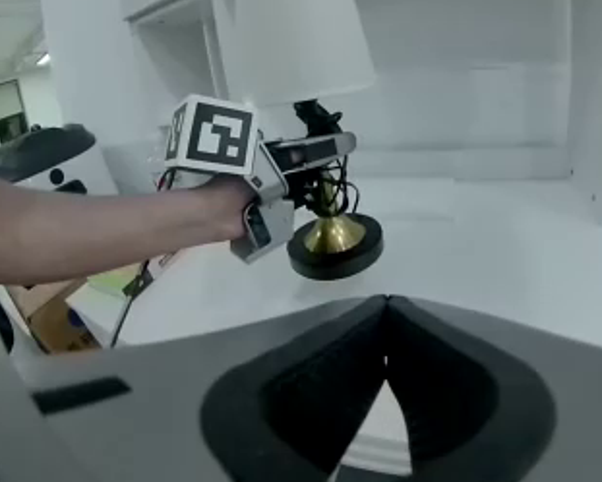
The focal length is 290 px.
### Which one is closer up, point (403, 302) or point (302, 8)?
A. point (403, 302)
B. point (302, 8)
A

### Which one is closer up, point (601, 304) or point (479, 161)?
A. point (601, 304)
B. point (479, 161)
A

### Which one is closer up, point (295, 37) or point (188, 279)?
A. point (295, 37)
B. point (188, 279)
A

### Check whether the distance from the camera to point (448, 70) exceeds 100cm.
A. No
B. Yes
A

